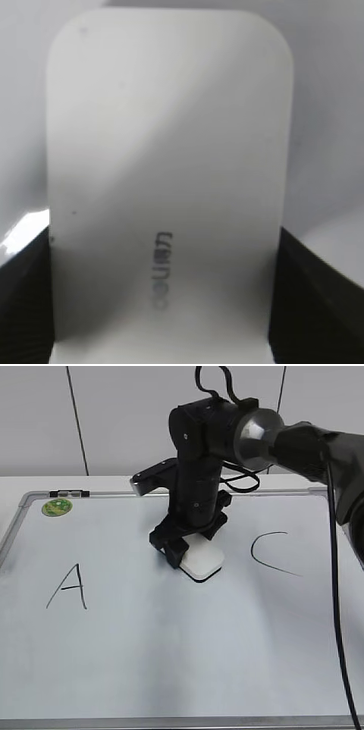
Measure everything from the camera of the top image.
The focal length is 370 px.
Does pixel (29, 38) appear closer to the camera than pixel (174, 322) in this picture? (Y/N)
N
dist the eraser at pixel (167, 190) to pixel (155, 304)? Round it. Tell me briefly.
About 3 cm.
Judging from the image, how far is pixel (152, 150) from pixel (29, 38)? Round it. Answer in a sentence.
I'd say 7 cm.
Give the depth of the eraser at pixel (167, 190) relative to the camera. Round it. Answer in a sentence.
The camera is 9 cm from the eraser at pixel (167, 190).
